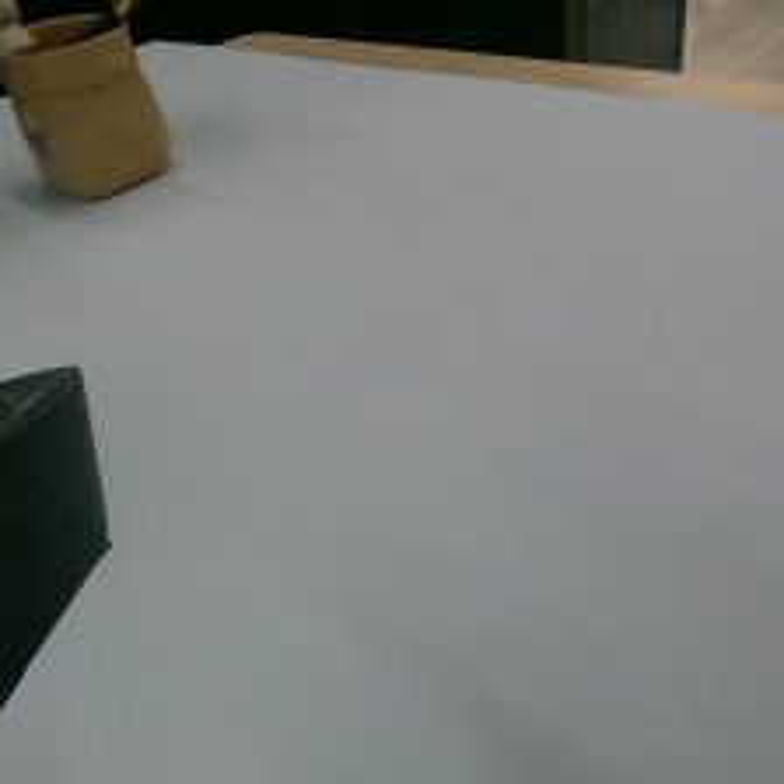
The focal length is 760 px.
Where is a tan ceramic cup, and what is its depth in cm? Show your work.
Location: (92, 124)
Edges: (23, 130), (144, 81)
Size in pixels = √((144 - 23)² + (130 - 81)²) = 131 px
True size ≈ 6.9 cm
Distance = focal length · true size / size in pixels = 760 · 6.9 / 131 = 40.0 cm
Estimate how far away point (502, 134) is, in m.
0.407
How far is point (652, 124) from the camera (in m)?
0.389
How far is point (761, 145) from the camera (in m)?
0.355
